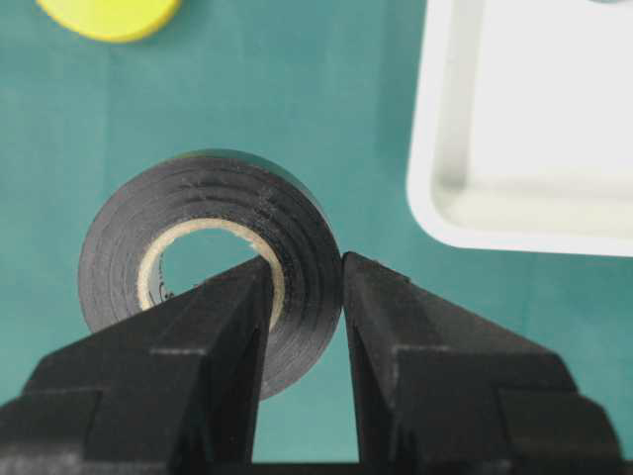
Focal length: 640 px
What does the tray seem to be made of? White plastic
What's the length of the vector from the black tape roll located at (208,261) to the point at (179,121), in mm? ~74mm
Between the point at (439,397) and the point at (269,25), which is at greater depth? the point at (269,25)
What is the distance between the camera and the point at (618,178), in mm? ~354mm
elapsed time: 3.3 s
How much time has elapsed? 3.3 s
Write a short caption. A robot gripper reaches for a roll of tape.
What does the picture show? A dark gripper is at a roll of black tape on a teal surface, with a white tray and a yellow object partly in view.
